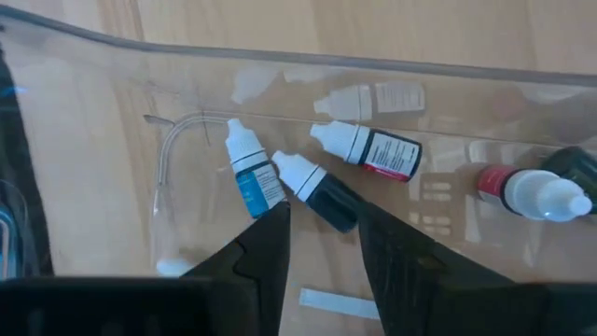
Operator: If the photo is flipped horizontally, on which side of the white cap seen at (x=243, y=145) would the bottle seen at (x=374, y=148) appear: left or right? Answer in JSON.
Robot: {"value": "left"}
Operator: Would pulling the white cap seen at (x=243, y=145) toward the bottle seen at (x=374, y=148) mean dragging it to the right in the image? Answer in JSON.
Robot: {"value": "yes"}
